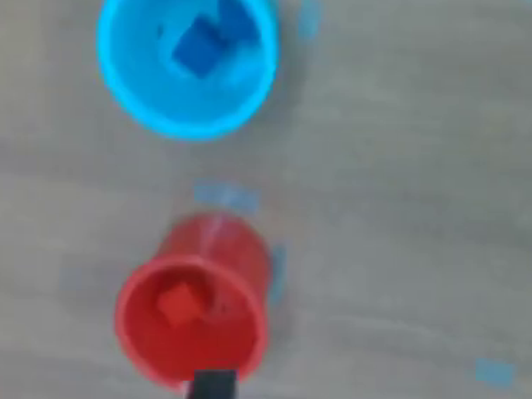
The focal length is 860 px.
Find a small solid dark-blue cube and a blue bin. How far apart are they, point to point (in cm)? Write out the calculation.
Small solid dark-blue cube: pixel (199, 51), depth ≈ 51.0 cm
Blue bin: pixel (186, 27), depth ≈ 53.7 cm
Gap across the image ≈ 2.0 cm
Depth gap = 53.7 - 51.0 = 2.7 cm
Distance = √(gap across the image² + depth gap²) = √(2.0² + 2.7²) = 3.4 cm
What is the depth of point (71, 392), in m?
0.65
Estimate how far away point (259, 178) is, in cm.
57.1
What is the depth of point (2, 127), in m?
0.58
